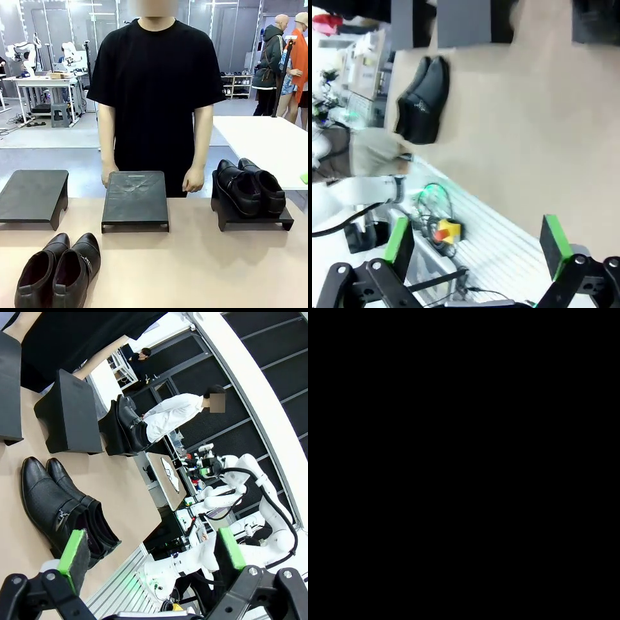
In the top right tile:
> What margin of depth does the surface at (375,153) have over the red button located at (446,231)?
The gap is 0.765 meters.
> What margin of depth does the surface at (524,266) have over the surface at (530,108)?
The gap is 0.170 meters.
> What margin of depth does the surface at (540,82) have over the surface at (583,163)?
The gap is 0.064 meters.
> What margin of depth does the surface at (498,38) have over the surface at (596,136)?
The gap is 0.109 meters.
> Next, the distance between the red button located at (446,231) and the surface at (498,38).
About 0.653 meters.
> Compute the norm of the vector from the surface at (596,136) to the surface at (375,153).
My estimate is 1.507 meters.
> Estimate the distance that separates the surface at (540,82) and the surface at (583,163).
Estimated: 0.177 meters.
